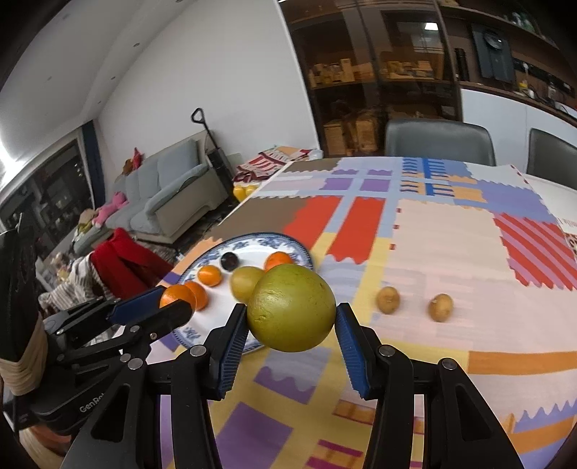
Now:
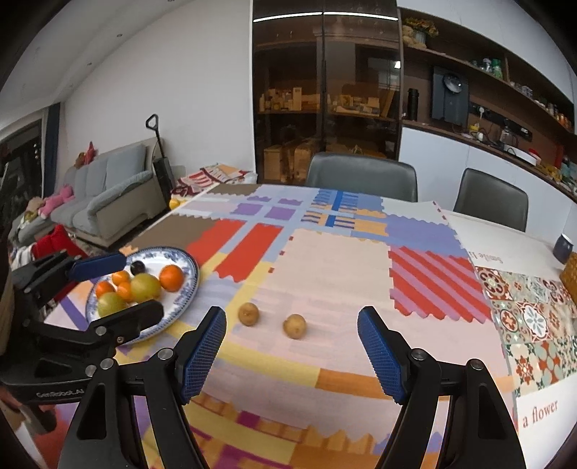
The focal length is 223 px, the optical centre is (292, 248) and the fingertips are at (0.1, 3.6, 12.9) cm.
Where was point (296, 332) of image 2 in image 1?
[445, 313]
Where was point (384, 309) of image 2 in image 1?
[507, 280]
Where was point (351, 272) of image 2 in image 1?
[469, 243]
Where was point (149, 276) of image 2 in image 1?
[250, 268]
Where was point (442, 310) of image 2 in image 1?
[550, 279]
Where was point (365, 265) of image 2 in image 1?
[476, 235]
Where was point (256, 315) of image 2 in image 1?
[398, 299]
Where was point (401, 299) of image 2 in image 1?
[519, 268]
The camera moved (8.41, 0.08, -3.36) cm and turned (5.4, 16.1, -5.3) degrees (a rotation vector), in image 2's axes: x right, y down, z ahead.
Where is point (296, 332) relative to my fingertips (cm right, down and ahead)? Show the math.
Match in image 1: (445, 313)
Lens distortion: too large to triangulate
Depth by eye: about 23.1 cm
Right of the camera: about 0.5 cm
Down from the camera: about 9.0 cm
From the fingertips = (right, down, depth) - fingertips = (0.5, 9.0, 23.1) - (0.1, 3.6, 12.9) = (0.4, 5.4, 10.2) cm
Between the fingers? no
